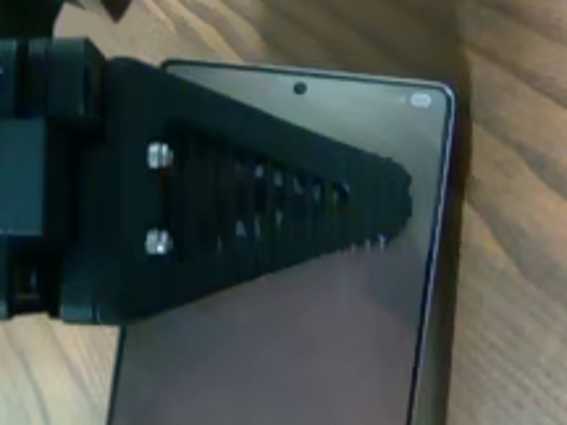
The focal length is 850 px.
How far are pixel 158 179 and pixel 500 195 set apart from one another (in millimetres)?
81

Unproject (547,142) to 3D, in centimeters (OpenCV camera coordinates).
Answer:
(5.7, -1.6, 20.9)

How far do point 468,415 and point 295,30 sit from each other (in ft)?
0.47

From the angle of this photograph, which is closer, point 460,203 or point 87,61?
point 87,61

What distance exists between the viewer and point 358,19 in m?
0.27

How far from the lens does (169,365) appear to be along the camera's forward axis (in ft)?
0.73

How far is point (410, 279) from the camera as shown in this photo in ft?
0.73

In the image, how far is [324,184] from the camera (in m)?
0.22

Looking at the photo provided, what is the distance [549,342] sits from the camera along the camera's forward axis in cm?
20.3

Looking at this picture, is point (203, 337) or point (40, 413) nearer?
point (203, 337)

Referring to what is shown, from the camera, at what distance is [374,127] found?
22.8 centimetres

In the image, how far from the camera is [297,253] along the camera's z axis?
217 millimetres

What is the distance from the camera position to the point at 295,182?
21.7 cm

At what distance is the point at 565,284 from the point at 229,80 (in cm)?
9.6

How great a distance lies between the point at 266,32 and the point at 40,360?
272 mm

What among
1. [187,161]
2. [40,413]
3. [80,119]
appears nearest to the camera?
[80,119]

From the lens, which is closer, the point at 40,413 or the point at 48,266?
the point at 48,266

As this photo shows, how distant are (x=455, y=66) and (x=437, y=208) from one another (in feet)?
0.13

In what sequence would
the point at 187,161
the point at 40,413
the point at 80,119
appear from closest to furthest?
the point at 80,119
the point at 187,161
the point at 40,413

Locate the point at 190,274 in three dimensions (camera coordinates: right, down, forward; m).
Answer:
(-0.023, 0.015, 0.210)

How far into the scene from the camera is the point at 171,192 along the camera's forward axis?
0.21m

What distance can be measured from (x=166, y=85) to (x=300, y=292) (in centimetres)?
6.3

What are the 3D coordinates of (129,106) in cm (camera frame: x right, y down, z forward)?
(-3.8, -2.6, 20.6)
